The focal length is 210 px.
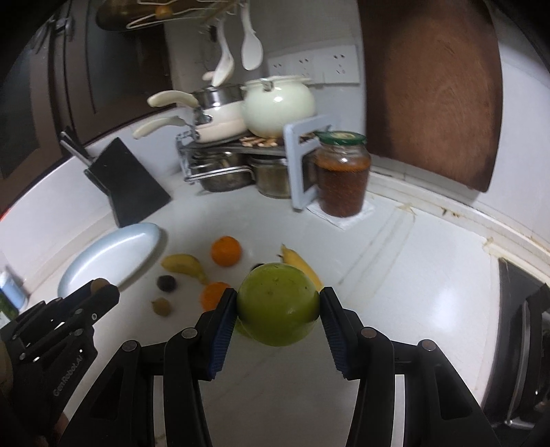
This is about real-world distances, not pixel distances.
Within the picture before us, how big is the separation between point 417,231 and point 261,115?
36.5 centimetres

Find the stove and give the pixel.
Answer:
(523, 344)

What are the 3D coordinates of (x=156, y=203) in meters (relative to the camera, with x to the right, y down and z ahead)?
(-0.332, -0.090, 0.504)

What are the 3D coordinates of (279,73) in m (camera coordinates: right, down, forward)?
(0.003, -0.421, 0.430)

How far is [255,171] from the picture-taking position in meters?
0.454

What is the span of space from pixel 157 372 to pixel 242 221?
36.6cm

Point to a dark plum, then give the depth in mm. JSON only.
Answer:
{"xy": [166, 283], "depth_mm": 278}

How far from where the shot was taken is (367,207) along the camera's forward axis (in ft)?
1.307

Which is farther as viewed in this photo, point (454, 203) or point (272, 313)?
point (454, 203)

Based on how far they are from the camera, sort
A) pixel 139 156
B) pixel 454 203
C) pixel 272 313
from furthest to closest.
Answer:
1. pixel 139 156
2. pixel 454 203
3. pixel 272 313

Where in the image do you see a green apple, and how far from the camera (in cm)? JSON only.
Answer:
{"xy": [277, 306], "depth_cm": 9.6}

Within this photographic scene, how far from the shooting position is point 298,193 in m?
0.373

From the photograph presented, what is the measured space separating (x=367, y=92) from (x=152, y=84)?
63.7 cm

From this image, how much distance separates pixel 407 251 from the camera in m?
0.294

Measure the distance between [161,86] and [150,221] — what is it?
0.456m

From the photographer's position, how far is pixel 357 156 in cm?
30.9

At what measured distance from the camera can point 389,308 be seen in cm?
22.6

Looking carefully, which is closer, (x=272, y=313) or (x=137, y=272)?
(x=272, y=313)

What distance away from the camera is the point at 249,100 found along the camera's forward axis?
363mm

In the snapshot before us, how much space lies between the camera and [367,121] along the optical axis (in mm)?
348
